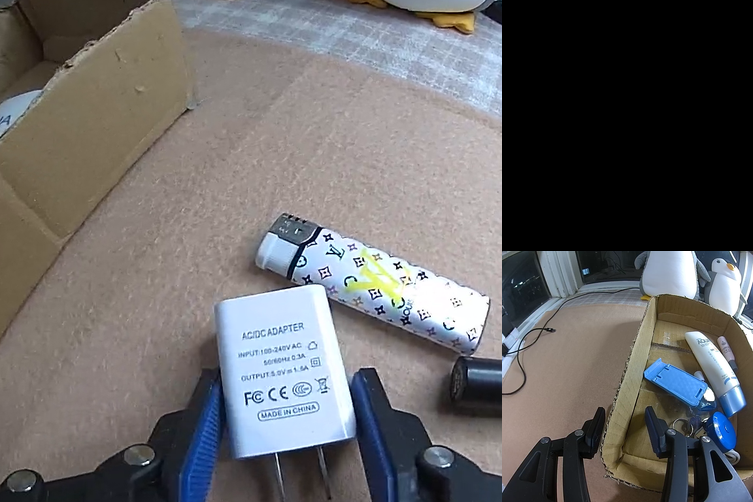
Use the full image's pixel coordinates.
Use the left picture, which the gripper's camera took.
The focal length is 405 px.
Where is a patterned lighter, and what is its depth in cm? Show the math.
Position in the image: (377, 286)
Edges: (265, 235), (483, 329)
Size in pixels = √((483 - 265)² + (329 - 235)²) = 237 px
Actual size ≈ 8.2 cm
Distance from the camera = focal length × actual size / size in pixels = 405 × 8.2 / 237 = 14.0 cm
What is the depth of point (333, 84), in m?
0.190
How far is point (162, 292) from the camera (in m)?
0.145
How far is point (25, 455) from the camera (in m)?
0.118
